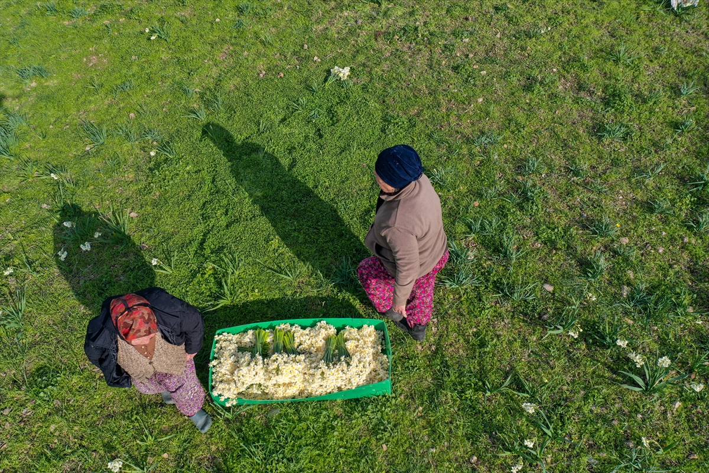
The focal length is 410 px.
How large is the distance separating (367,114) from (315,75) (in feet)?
3.93

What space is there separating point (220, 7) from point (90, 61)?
2.33 metres

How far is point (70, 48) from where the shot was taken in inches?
272

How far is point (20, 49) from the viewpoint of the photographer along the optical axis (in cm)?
697

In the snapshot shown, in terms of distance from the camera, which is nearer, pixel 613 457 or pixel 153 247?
pixel 613 457

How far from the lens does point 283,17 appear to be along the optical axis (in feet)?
23.5

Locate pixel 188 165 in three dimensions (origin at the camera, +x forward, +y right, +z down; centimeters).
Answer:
(530, -212, -91)

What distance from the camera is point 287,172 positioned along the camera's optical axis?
5.23 meters

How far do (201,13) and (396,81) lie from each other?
3867mm

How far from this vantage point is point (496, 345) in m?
3.92

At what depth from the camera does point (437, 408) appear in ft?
11.7

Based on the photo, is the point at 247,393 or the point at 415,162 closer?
the point at 415,162

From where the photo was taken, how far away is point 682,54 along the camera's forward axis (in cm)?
608

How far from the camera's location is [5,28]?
7.36 m

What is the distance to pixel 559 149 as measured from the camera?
5258mm

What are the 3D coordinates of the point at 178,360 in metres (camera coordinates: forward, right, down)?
(3.06, -1.30, 0.92)

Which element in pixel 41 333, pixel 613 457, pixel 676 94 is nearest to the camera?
pixel 613 457

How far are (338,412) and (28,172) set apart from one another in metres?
4.91

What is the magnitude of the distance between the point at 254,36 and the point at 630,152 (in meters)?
5.86

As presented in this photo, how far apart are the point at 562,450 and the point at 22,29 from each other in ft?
33.0

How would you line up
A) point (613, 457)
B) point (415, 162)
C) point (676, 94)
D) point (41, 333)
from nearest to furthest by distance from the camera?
1. point (415, 162)
2. point (613, 457)
3. point (41, 333)
4. point (676, 94)

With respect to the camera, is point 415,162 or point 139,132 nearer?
point 415,162

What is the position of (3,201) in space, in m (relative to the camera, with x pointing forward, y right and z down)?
(5.09, -4.32, -0.43)
